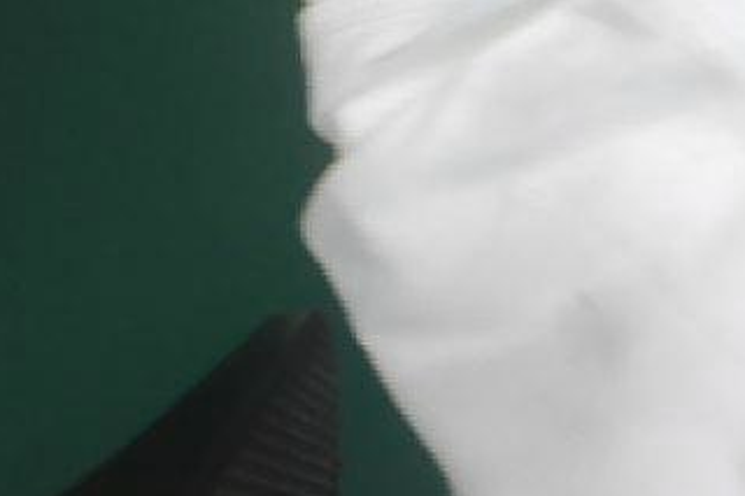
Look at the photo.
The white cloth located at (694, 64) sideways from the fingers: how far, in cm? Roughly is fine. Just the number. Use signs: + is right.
3
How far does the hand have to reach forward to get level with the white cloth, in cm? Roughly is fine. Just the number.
13
